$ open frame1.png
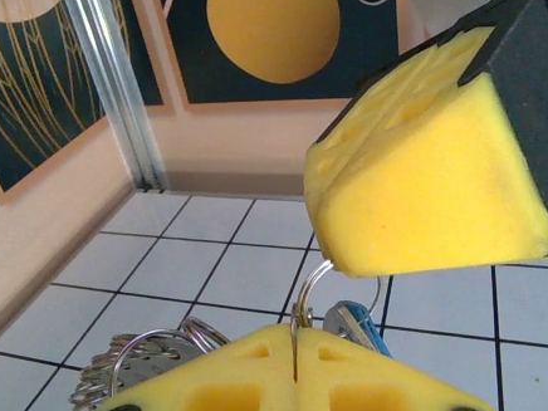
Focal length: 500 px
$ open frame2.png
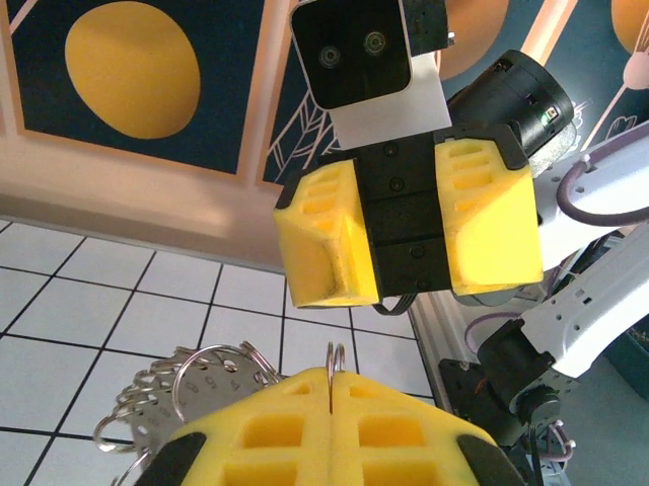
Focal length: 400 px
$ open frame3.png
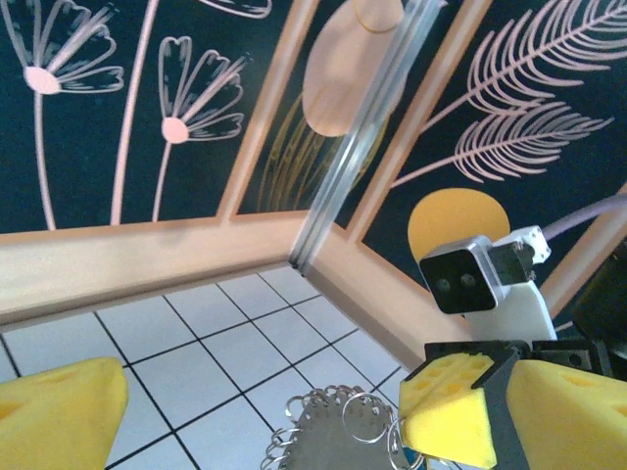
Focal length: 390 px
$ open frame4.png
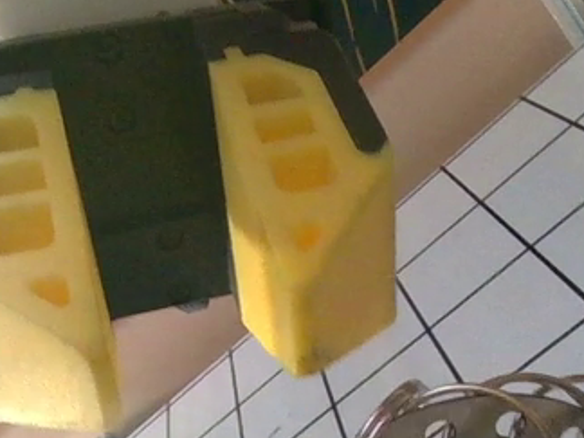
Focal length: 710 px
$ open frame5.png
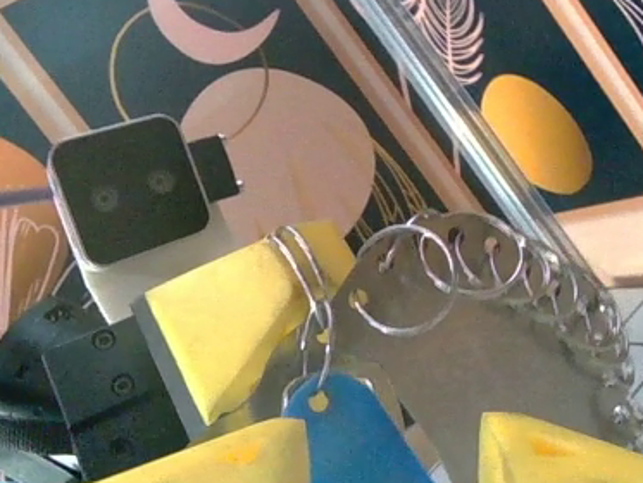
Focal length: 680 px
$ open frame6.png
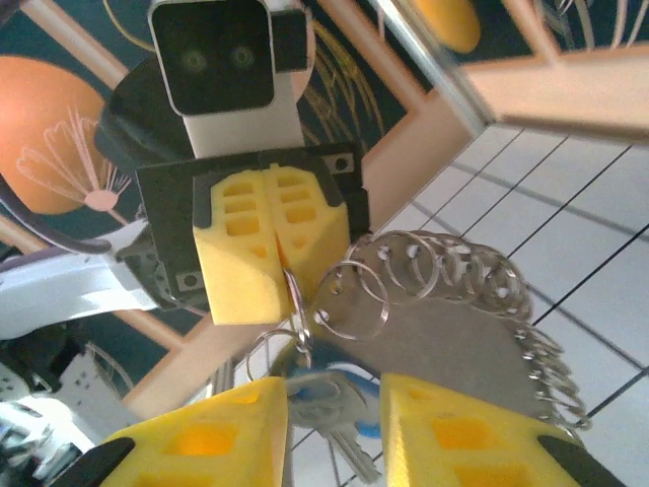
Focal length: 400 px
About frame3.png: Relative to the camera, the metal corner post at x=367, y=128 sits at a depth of 748 mm.
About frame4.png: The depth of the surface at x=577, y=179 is 580 mm.
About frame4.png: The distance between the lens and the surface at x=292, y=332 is 102 mm.
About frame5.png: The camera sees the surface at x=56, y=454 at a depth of 269 mm.
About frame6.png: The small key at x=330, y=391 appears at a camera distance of 111 mm.
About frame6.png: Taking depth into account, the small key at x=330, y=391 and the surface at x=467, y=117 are 767 mm apart.
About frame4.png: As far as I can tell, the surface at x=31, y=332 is 95 mm from the camera.
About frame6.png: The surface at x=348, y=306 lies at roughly 120 mm from the camera.
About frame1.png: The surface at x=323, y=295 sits 519 mm from the camera.
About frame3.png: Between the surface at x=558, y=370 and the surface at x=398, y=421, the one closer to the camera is the surface at x=558, y=370.
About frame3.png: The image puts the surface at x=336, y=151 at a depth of 766 mm.
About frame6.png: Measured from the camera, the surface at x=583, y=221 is 437 mm away.
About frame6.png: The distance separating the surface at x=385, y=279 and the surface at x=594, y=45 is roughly 463 mm.
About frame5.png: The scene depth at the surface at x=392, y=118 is 904 mm.
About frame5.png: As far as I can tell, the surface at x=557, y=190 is 879 mm from the camera.
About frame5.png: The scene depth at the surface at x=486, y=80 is 847 mm.
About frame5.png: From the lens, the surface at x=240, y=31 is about 854 mm away.
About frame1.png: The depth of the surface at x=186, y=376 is 74 mm.
